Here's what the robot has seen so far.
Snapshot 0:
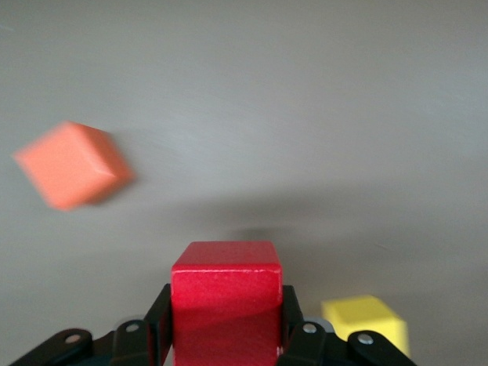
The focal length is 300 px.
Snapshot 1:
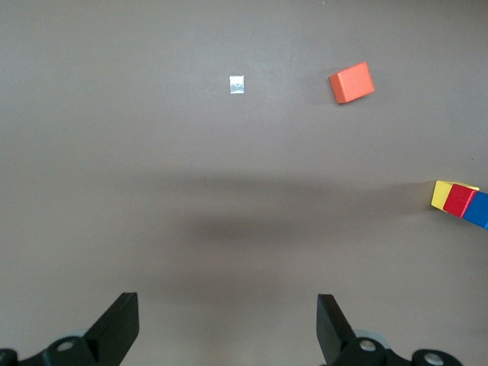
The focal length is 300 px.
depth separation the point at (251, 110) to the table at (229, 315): 9 centimeters
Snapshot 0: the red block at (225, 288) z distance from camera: 13 centimeters
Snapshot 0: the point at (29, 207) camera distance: 27 centimeters
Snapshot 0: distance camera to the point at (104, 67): 27 centimeters
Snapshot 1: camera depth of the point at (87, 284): 61 centimeters
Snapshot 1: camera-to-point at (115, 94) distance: 54 centimeters
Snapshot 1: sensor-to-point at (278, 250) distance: 60 centimeters
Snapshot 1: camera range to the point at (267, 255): 60 centimeters
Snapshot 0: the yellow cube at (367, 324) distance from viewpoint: 25 centimeters
